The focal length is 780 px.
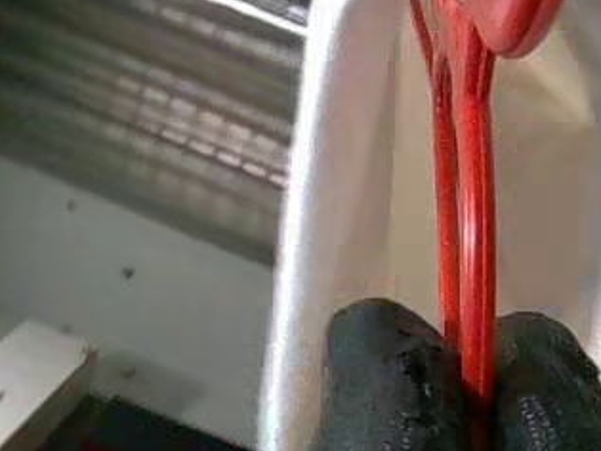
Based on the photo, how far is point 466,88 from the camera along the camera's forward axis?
8.4 cm

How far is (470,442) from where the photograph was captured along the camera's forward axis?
2.74 inches

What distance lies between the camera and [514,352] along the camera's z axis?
8.0 centimetres

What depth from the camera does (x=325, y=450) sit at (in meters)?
0.066

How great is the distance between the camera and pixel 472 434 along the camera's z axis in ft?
0.235

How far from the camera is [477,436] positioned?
0.072m

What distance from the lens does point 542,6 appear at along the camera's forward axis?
2.70 inches

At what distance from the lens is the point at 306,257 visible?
0.118m
